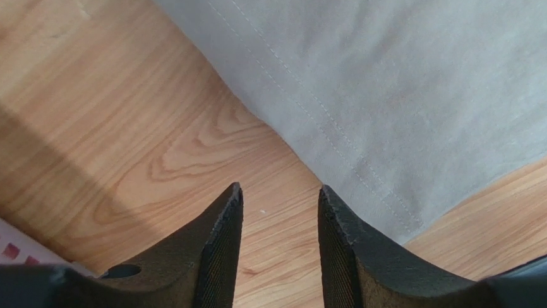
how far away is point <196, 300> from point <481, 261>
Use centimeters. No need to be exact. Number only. 21
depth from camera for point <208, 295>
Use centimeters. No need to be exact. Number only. 7
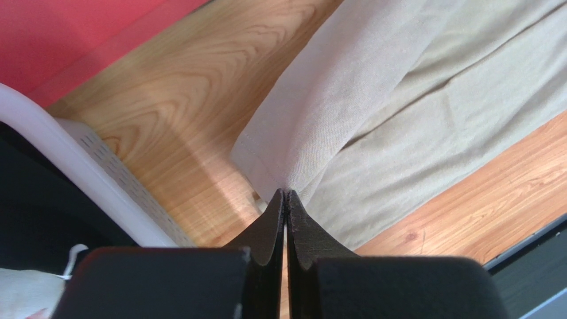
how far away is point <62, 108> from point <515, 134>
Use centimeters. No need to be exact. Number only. 44
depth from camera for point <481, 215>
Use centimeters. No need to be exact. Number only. 35
